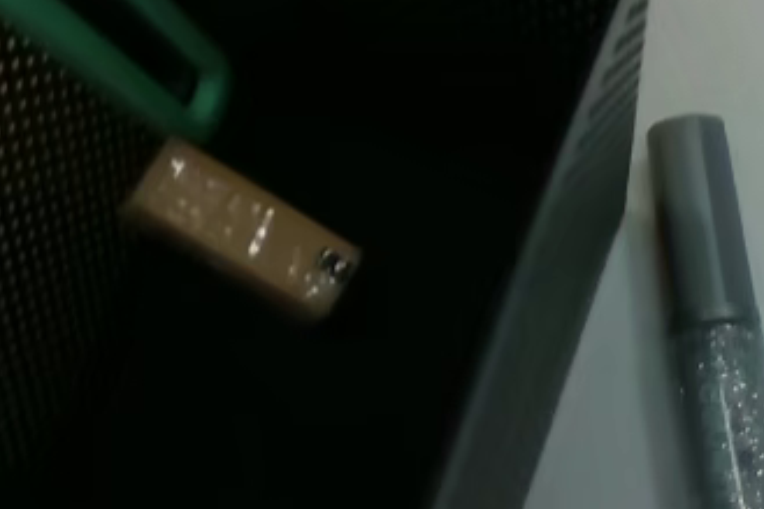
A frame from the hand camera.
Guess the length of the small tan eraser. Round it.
3 centimeters.
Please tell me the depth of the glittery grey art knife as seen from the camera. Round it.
21 centimeters.
